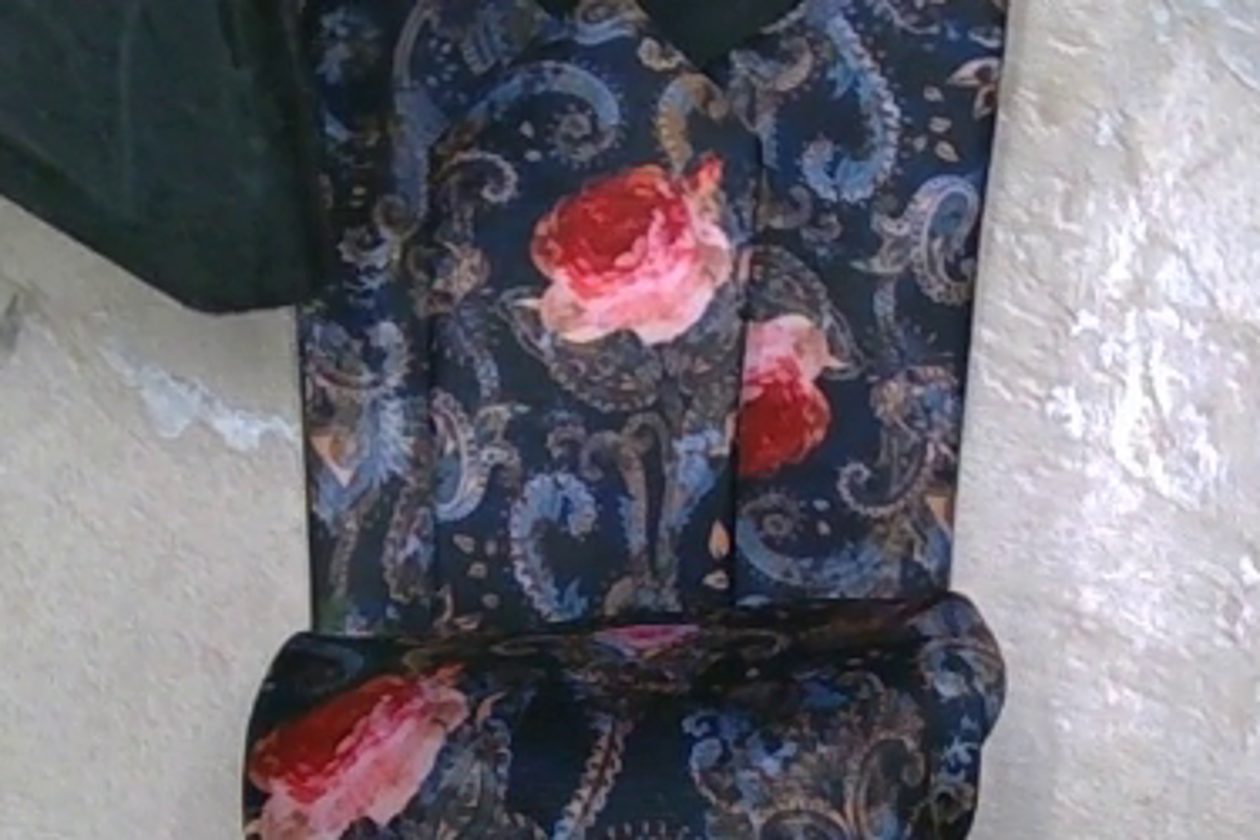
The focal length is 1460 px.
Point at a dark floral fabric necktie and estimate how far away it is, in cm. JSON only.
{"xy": [626, 707], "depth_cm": 12.9}
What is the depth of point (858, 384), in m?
0.160
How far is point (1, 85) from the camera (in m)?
0.113
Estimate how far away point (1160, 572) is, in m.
0.167
